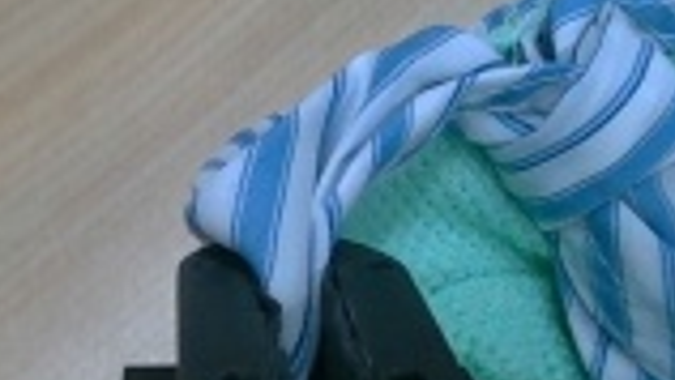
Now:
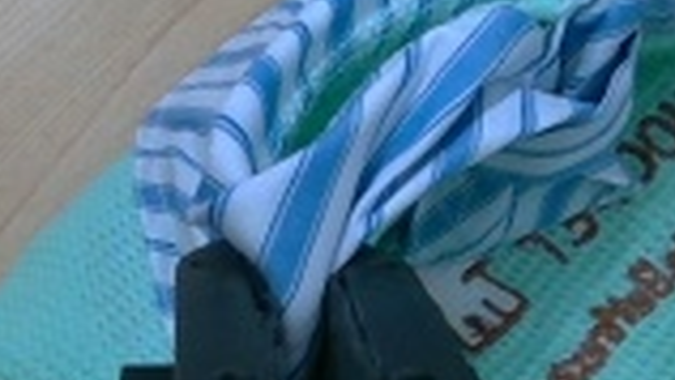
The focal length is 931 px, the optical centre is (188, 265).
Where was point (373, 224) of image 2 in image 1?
moved
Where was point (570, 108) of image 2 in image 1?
moved
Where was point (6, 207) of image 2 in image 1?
hidden
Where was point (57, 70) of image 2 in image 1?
hidden
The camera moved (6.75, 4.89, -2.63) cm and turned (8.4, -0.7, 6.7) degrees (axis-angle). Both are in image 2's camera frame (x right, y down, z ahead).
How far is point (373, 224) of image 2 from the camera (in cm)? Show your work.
Match in image 1: it moved, so can't triangulate
Depth by eye ~ 9.4 cm
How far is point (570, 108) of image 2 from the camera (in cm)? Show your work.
Match in image 1: it moved, so can't triangulate
Depth by eye ~ 9.8 cm
